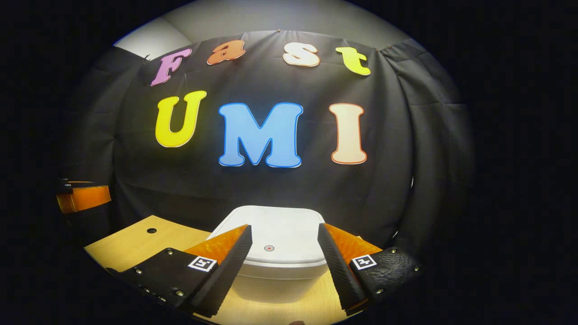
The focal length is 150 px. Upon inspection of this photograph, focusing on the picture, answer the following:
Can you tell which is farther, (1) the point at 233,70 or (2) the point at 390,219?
(2) the point at 390,219

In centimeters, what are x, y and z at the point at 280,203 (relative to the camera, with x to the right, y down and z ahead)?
(-1.8, 17.0, 56.8)

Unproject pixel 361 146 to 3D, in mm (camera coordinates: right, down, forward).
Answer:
(329, -98, 555)

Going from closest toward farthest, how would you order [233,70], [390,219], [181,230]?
[181,230], [233,70], [390,219]

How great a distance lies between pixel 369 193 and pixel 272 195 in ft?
1.439

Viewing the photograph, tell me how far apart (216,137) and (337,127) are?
492mm

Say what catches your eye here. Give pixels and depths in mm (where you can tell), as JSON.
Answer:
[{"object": "white garbage bin", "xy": [275, 270]}, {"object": "small round button", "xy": [269, 248], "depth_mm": 172}]

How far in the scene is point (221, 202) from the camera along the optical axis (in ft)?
1.811

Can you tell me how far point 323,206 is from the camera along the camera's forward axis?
0.576 metres

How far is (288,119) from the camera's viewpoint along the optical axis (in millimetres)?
535

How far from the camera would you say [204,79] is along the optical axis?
1.590 ft

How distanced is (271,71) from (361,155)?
0.570 metres

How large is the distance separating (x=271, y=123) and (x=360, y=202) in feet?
1.786

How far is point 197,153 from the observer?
52.3cm

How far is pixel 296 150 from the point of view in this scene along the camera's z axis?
1.804 ft

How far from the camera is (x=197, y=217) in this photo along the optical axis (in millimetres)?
546

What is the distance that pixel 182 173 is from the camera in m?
0.521
